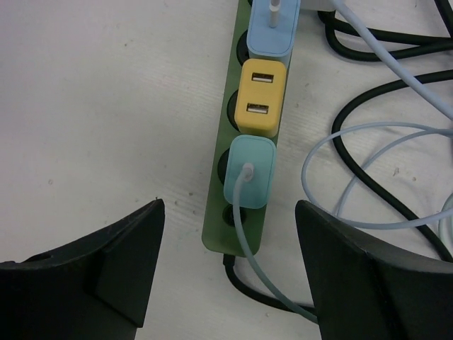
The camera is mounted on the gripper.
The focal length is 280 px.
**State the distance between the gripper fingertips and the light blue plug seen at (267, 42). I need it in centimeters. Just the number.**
9.7

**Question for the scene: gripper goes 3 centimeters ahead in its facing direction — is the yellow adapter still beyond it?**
Yes.

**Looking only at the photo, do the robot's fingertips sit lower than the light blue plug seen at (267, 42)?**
Yes.

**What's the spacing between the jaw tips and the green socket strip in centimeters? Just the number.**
6.8

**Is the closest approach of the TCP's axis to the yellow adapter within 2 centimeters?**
No.

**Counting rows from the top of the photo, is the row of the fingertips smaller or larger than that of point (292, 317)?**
Smaller.

